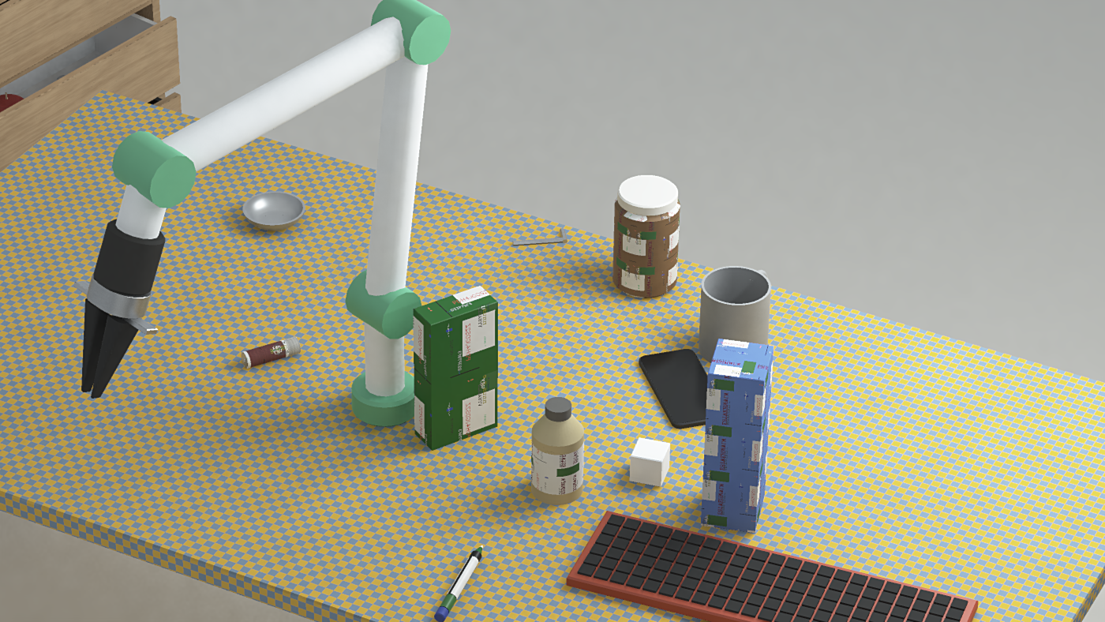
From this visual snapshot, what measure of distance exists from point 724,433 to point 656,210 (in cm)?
46.3

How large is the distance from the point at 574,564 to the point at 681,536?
0.129 meters

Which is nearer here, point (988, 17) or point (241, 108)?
point (241, 108)

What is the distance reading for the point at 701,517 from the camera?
12.548 ft

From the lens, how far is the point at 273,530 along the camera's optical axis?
3816mm

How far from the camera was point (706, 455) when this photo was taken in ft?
12.382

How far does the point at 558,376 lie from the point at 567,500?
0.250 metres

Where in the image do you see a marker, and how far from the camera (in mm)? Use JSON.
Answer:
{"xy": [458, 585], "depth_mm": 3720}

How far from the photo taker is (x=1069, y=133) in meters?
5.774

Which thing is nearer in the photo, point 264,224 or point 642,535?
point 642,535

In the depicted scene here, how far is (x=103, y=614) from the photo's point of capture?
4.693 m

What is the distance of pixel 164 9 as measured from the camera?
6.089m

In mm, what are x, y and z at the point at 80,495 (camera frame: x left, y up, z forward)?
(539, -211, 3864)

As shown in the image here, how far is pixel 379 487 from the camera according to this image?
3883mm

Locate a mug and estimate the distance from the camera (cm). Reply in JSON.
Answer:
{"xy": [733, 308], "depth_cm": 403.5}

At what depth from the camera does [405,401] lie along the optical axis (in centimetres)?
396.6

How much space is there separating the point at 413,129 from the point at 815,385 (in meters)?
0.615

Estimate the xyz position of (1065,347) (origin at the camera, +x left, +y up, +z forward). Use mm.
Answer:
(-796, -57, 5252)

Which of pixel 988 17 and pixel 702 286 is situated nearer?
pixel 702 286
